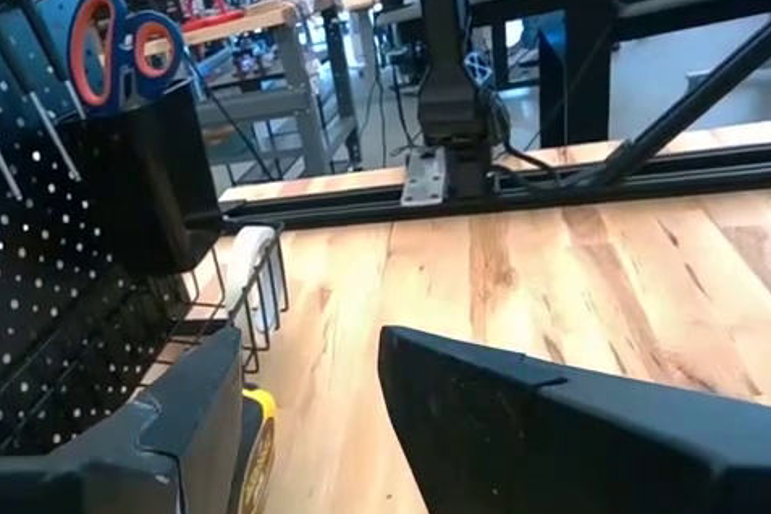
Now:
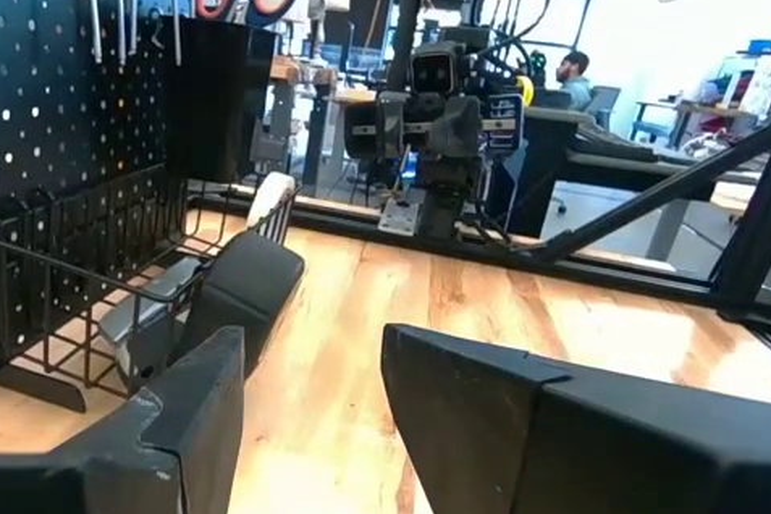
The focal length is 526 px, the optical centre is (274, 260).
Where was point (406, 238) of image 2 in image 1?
[436, 207]
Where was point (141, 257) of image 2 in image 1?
[143, 355]
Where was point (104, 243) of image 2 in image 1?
[88, 374]
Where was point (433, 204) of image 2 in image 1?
[455, 160]
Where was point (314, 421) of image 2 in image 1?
out of view
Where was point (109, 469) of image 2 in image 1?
on the gripper
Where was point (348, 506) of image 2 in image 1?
out of view
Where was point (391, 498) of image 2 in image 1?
out of view
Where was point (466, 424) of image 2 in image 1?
on the gripper
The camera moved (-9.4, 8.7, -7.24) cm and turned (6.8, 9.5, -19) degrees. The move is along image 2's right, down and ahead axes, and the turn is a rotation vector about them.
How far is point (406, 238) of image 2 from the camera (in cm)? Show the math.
In image 1: (436, 207)
Lens distortion: small
Corrected for the turn = (436, 207) rotated by (-6.8, -9.5, 19) degrees = (344, 309)
Disparity in y = 309 − 238 = 71 px
Pixels from centre = 309 − 260 = 49 px
Depth = (focal length × move down − pixels from centre × move ahead) ÷ disparity = (526 × 8.7 − 49 × (-7.24)) ÷ 71 = (4576.2 − (-354.76)) ÷ 71 = 4930.96 ÷ 71 = 69.5 cm
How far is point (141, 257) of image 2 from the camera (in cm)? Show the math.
In image 1: (143, 355)
Lens distortion: small
Corrected for the turn = (143, 355) rotated by (-6.8, -9.5, 19) degrees = (5, 360)
Disparity in x = 5 − 141 = -136 px
Pixels from centre = 5 − 274 = -269 px
Depth = (focal length × move right − pixels from centre × move ahead) ÷ disparity = (526 × (-9.4) − (-269) × (-7.24)) ÷ (-136) = (-4944.4 − 1947.56) ÷ (-136) = -6891.96 ÷ (-136) = 50.7 cm
